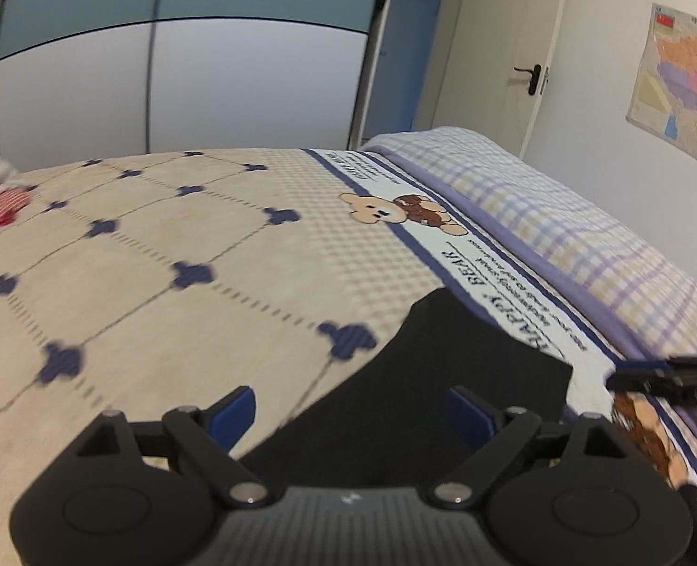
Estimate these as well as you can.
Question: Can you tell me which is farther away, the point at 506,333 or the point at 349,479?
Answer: The point at 506,333.

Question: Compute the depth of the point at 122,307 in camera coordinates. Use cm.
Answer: 33.9 centimetres.

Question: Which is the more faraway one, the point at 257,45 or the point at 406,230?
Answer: The point at 257,45.

